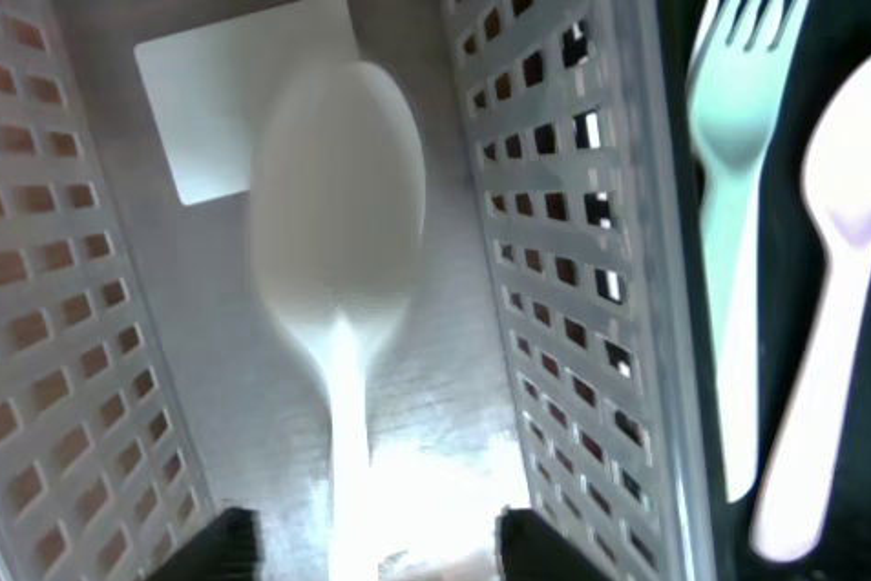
To spot the fork seen at (x=745, y=55) near the end of an edge-to-edge sweep of the photo, should the sweep begin at the right or left edge? Answer in JSON. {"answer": "left"}
Shifting the gripper to the camera's right: is that moving closer to the fork seen at (x=745, y=55)? Answer in JSON. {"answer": "yes"}
If this image were a map with north pointing down, which of the white plastic utensil seen at (x=868, y=143) or the fork seen at (x=745, y=55) would lie further north? Answer in JSON. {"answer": "the white plastic utensil"}
